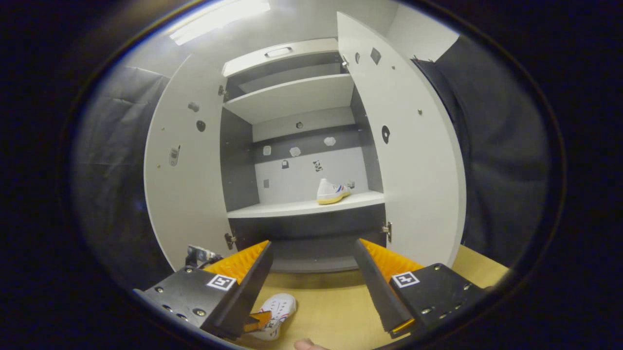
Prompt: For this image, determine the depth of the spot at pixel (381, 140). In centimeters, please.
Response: 32.4cm.

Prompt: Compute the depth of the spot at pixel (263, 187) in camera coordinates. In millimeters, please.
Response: 717mm.

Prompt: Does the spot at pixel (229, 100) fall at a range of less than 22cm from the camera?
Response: No.

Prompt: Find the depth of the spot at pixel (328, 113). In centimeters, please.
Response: 67.9cm.

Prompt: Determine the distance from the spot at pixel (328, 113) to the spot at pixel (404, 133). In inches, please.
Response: 21.4in.

